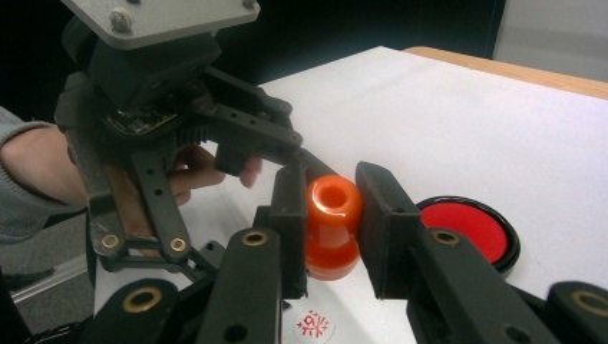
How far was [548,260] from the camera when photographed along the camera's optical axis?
188 millimetres

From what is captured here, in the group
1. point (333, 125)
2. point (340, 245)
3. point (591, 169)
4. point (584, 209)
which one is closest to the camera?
point (340, 245)

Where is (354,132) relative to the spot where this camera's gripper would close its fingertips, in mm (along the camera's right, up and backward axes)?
(48, 50, -233)

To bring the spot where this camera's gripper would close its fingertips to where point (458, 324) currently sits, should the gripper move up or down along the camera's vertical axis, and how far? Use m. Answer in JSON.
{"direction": "down", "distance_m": 0.017}

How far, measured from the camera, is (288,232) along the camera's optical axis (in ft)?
0.228

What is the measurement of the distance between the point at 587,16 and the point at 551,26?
11.6 centimetres

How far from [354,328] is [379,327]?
0.044 feet

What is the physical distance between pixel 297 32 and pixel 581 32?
1.341 metres

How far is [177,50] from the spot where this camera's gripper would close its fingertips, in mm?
75

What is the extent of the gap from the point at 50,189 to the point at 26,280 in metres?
1.372

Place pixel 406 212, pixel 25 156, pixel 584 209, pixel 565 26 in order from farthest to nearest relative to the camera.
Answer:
pixel 565 26, pixel 584 209, pixel 25 156, pixel 406 212

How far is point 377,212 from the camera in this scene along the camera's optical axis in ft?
0.241

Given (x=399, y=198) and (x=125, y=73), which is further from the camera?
(x=125, y=73)

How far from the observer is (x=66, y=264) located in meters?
1.187

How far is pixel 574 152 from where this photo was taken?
26.6 centimetres

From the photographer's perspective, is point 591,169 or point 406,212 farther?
point 591,169

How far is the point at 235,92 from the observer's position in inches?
6.77

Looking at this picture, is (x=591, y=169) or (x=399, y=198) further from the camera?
(x=591, y=169)

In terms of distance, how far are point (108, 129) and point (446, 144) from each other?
282 mm

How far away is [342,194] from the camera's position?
85mm

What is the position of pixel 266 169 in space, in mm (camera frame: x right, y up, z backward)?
(-37, 2, -312)

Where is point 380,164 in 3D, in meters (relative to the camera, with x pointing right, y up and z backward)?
(0.072, 0.007, -0.292)

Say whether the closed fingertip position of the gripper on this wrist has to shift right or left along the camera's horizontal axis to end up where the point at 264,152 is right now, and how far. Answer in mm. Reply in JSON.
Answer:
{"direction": "left", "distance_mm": 29}

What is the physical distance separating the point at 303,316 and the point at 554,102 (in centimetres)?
35.3

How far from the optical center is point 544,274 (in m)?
0.182

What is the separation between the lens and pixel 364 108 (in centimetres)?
39.1

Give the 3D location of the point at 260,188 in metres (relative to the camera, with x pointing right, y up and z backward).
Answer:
(-0.040, -0.016, -0.289)
